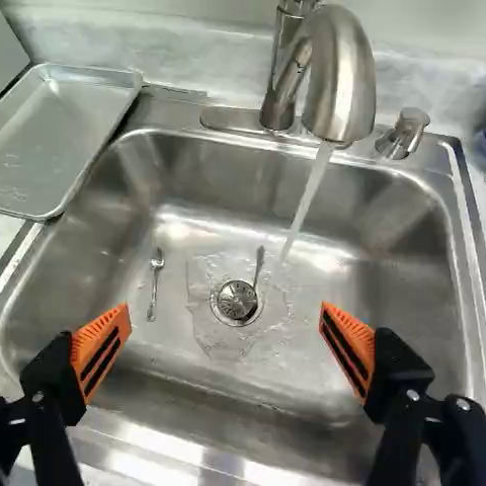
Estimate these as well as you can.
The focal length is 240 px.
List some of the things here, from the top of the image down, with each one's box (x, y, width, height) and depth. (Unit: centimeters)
metal faucet: [259, 0, 117, 146]; 16.5 cm
metal spoon: [147, 247, 18, 75]; 53.8 cm

